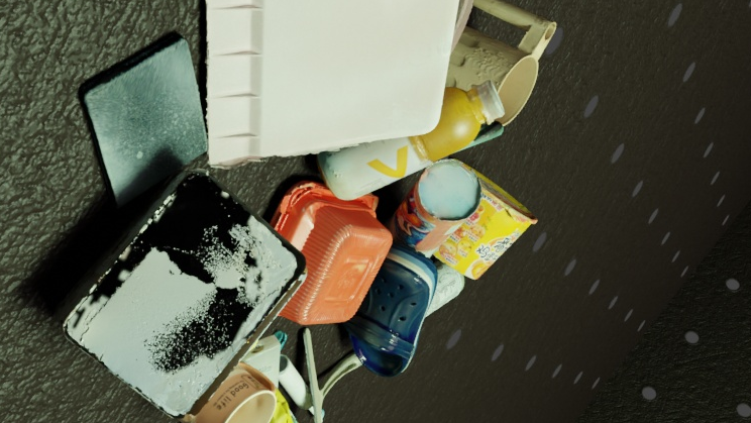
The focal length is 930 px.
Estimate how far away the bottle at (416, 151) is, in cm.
92.6
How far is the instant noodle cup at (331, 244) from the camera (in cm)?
100.6
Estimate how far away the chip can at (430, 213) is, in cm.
105.7
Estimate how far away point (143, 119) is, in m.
0.723
